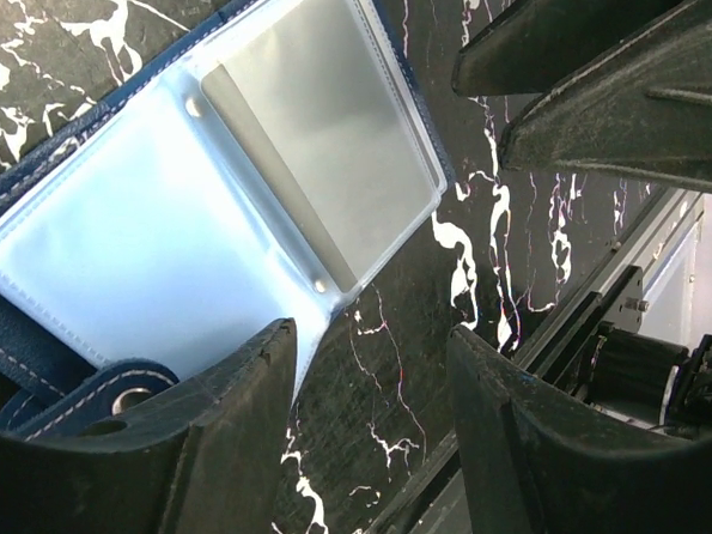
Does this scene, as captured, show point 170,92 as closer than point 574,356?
Yes

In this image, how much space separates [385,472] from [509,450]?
177 mm

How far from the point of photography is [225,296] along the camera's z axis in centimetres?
15.0

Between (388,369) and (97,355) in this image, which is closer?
(97,355)

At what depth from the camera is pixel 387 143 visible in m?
0.18

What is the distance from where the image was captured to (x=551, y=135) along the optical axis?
12.4 cm

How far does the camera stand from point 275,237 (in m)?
0.16

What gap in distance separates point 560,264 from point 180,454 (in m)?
0.32

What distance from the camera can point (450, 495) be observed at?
29.6cm

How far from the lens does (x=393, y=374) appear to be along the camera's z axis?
0.23 meters

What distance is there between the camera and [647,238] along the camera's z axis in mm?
454

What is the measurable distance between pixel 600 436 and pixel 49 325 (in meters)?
0.11

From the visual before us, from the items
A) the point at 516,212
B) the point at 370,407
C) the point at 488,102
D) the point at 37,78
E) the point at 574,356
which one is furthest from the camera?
the point at 574,356

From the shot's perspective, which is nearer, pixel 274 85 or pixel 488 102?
pixel 274 85

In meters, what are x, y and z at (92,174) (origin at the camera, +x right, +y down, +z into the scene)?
(-0.060, -0.021, 0.120)

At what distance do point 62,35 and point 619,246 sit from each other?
1.325ft

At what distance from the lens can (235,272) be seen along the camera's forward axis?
15.2cm

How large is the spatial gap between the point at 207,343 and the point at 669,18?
0.462 ft

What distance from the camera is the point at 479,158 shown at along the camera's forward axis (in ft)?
0.81

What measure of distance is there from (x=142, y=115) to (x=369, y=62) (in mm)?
74

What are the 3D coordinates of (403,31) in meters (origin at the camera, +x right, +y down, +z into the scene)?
(0.019, -0.090, 0.197)

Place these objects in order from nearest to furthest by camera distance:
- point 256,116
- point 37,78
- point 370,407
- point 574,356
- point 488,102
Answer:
point 37,78 → point 256,116 → point 370,407 → point 488,102 → point 574,356

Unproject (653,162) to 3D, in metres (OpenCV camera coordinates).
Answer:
(0.079, -0.028, 0.133)
